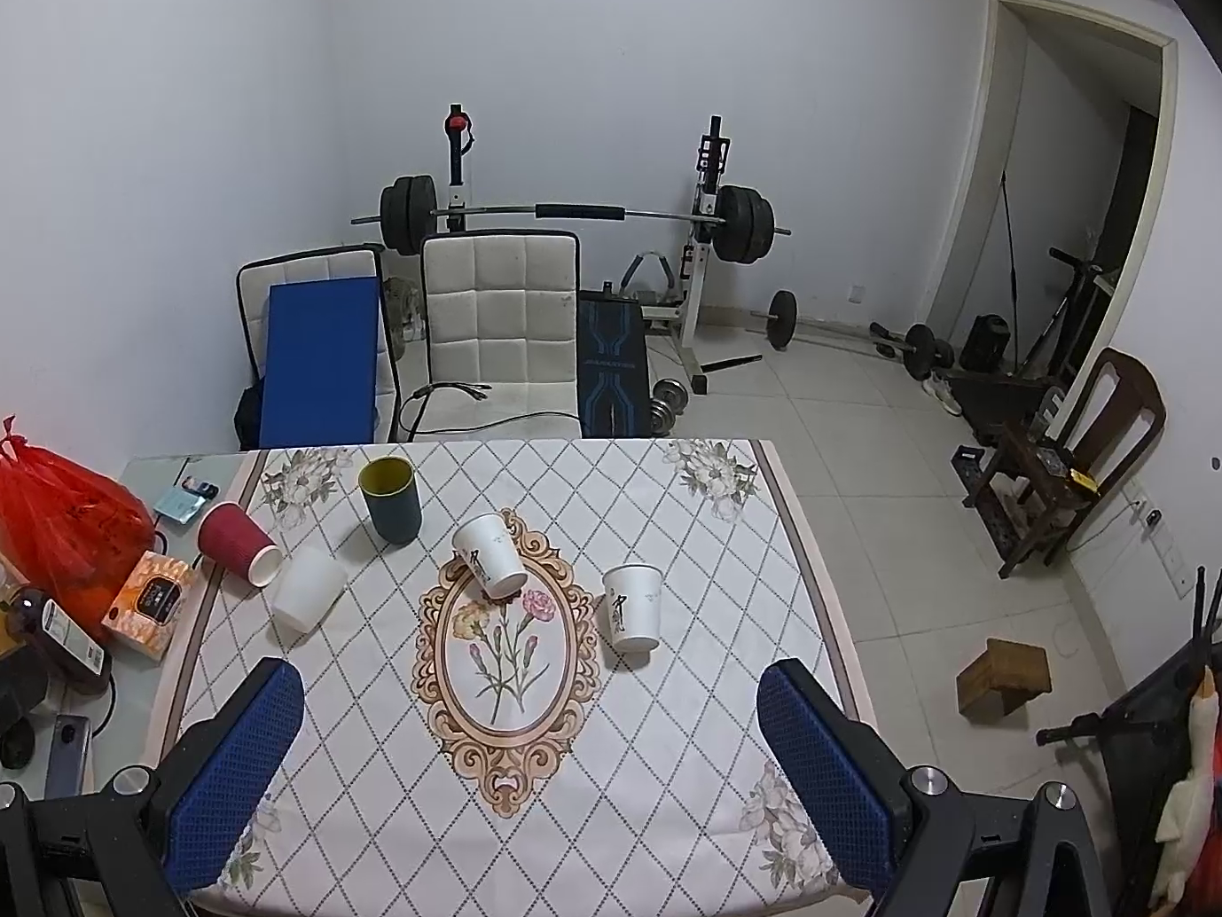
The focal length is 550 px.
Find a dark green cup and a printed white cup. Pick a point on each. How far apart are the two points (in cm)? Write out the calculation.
Dark green cup: pixel (389, 500), depth: about 67.8 cm
Printed white cup: pixel (490, 555), depth: about 66.6 cm
Offset across the image: about 14.7 cm
Depth offset = 67.8 - 66.6 = 1.2 cm
Distance = sqrt(offset across the image^2 + depth offset^2) = sqrt(14.7^2 + 1.2^2) = 14.7 cm
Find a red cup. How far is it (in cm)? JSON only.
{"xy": [238, 543], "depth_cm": 65.8}
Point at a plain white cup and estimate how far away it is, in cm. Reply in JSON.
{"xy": [308, 589], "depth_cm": 62.8}
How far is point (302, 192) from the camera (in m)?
1.567
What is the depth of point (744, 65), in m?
1.610
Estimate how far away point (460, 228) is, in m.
2.016
